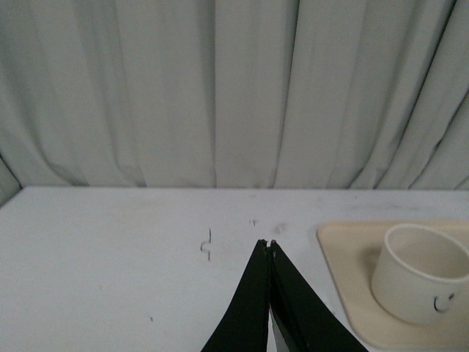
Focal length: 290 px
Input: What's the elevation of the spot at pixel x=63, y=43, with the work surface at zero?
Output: 28.1 centimeters
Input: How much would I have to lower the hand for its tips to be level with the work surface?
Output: 25.2 centimeters
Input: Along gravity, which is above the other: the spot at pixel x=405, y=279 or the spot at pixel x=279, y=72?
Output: The spot at pixel x=279, y=72
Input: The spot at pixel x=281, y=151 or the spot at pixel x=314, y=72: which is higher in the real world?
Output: The spot at pixel x=314, y=72
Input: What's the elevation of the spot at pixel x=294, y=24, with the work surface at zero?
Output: 30.8 centimeters
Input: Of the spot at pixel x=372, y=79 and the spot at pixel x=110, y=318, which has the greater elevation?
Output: The spot at pixel x=372, y=79
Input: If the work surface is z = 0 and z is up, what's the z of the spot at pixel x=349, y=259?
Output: 0.0 centimeters
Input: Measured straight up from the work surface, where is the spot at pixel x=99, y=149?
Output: 10.3 centimeters
